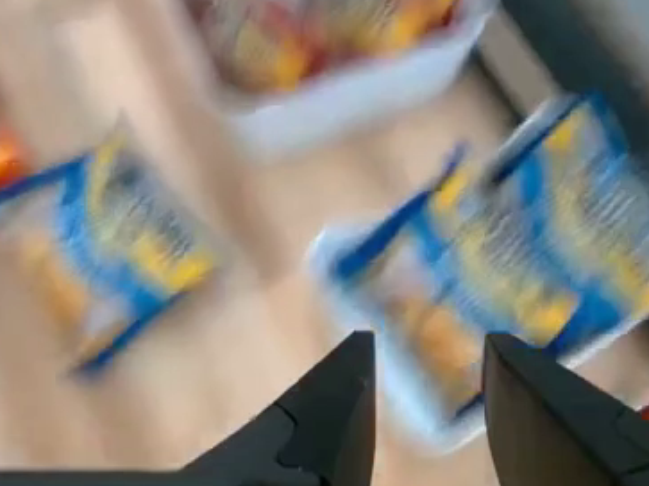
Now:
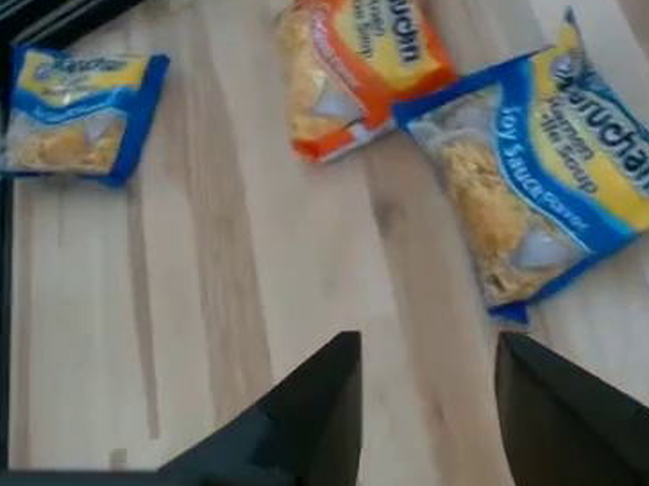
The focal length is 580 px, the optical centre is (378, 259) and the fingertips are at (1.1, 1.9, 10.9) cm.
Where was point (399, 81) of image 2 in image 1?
out of view
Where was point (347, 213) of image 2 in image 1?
out of view
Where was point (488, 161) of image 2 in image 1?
[55, 247]
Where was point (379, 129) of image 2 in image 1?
out of view
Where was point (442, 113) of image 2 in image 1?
[12, 206]
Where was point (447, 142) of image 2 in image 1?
[18, 231]
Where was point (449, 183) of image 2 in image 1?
[22, 267]
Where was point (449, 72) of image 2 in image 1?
[18, 168]
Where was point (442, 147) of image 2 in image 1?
[13, 236]
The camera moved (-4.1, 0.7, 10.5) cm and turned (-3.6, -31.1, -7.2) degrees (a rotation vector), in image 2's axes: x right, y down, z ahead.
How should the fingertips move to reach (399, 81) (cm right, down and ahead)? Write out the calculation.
Match in image 1: out of view, so can't triangulate
Depth by eye ≈ 34.0 cm
Right of the camera = (x - centre x) * depth / focal length = (399 - 378) * 34.0 / 580 = 1.2 cm
Down from the camera = (y - centre y) * depth / focal length = (81 - 259) * 34.0 / 580 = -10.4 cm
From the fingertips = (right, down, depth) - fingertips = (1.2, -10.4, 34.0) - (1.1, 1.9, 10.9) = (0.1, -12.3, 23.1) cm
Between the fingers? no
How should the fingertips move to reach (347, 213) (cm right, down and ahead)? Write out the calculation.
Match in image 1: out of view, so can't triangulate
Depth by eye ≈ 36.7 cm
Right of the camera = (x - centre x) * depth / focal length = (347 - 378) * 36.7 / 580 = -2.0 cm
Down from the camera = (y - centre y) * depth / focal length = (213 - 259) * 36.7 / 580 = -2.9 cm
From the fingertips = (right, down, depth) - fingertips = (-2.0, -2.9, 36.7) - (1.1, 1.9, 10.9) = (-3.1, -4.8, 25.8) cm
Between the fingers? no
